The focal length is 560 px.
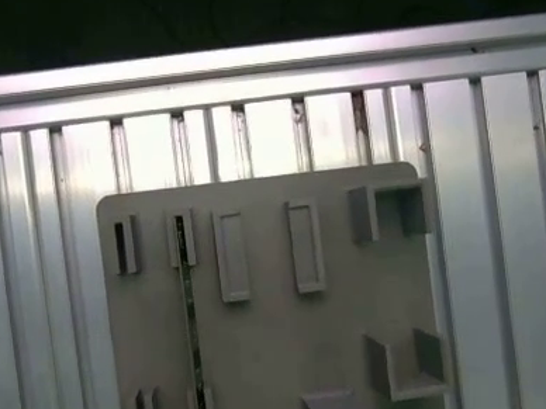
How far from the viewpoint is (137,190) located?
0.36m

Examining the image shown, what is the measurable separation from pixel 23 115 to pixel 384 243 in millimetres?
248

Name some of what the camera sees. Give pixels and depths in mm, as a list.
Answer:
- grey holder plate (331, 356): 356 mm

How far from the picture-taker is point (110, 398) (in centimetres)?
34.5

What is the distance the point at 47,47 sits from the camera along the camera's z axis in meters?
1.16

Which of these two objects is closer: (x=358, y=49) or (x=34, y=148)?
(x=34, y=148)

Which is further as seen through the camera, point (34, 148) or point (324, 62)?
point (324, 62)

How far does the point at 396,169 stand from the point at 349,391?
0.478 ft

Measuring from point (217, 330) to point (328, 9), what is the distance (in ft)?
3.35

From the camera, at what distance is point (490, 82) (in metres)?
0.39

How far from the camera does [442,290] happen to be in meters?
0.38

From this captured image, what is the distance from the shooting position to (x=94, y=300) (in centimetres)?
34.8

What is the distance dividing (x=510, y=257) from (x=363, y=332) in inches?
4.38

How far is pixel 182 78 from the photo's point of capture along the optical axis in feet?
1.20

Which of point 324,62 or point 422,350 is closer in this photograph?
point 422,350

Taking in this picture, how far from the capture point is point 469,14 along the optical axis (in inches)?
49.89

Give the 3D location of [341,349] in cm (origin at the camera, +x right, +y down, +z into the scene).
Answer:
(4.3, 9.3, 35.6)

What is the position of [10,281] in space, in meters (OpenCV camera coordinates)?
(-0.170, 0.050, 0.343)
